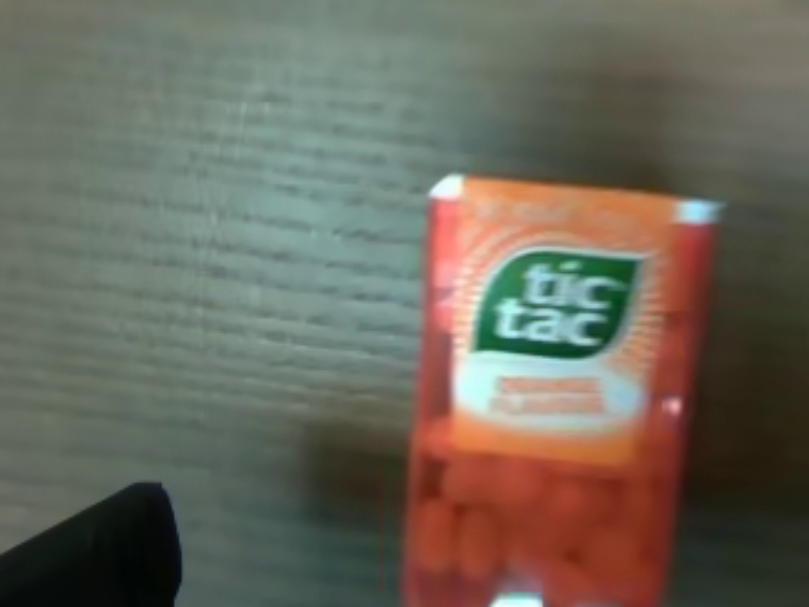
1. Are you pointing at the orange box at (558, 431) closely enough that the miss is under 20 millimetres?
Yes
